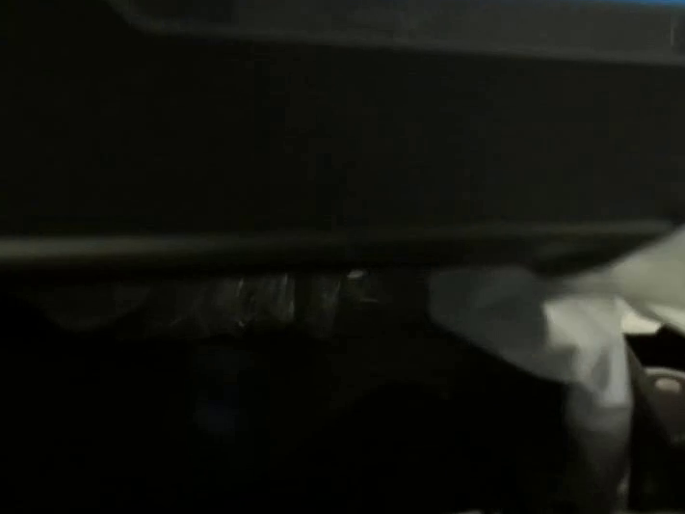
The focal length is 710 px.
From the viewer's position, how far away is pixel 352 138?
6.3 cm

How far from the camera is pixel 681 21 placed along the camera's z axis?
7.1cm

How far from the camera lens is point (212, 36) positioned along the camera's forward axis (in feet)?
0.203

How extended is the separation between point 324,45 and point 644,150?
3.3cm

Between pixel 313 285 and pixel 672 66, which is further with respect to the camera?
pixel 313 285

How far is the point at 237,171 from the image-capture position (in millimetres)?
60

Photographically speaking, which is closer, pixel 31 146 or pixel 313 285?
pixel 31 146

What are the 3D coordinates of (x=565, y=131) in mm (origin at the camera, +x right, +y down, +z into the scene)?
(22, -12, 67)

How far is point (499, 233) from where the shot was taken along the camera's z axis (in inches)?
2.56

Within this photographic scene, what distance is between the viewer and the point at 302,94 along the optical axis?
0.062 m

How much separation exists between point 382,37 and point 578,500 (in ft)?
0.217

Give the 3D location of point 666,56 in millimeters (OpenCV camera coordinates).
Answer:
(34, -21, 70)

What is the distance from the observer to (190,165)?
0.195 feet

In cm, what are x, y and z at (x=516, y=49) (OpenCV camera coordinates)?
(1.7, -2.0, 6.7)

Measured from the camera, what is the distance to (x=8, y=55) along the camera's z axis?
0.191ft

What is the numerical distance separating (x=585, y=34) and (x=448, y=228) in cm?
2.5

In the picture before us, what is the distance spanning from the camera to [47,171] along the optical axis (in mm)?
58

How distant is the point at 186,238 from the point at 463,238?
2.4cm

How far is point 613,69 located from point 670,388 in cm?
7.9

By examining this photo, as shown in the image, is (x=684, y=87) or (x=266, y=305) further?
(x=266, y=305)
